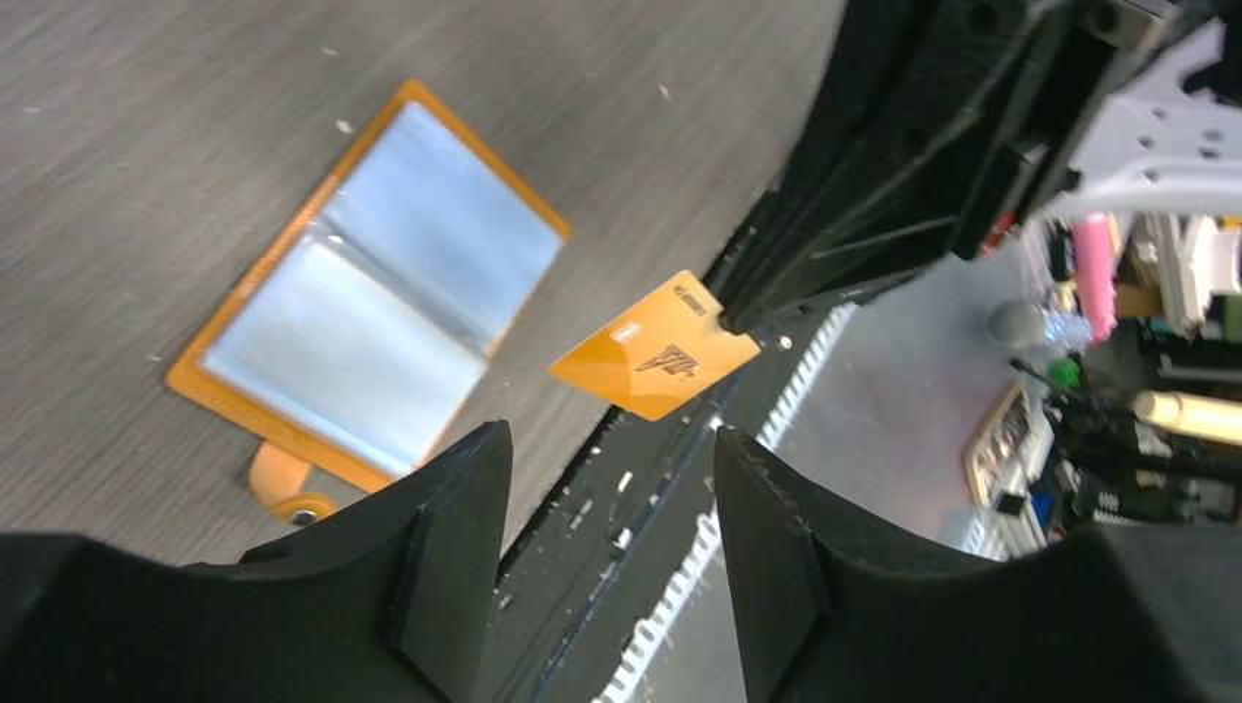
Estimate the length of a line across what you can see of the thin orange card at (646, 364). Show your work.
Actual size: about 4.9 cm
Edges: (602, 397), (719, 312)
Size in pixels = sqrt((719 - 602)^2 + (397 - 312)^2) = 145 px
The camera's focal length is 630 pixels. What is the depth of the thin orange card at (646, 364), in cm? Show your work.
Distance from the camera = focal length * actual size / size in pixels = 630 * 4.9 / 145 = 21.3 cm
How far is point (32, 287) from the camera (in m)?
0.20
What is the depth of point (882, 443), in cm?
54.7
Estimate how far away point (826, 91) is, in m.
0.18
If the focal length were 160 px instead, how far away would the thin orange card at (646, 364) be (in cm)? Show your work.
Distance from the camera = focal length * actual size / size in pixels = 160 * 4.9 / 145 = 5.4 cm
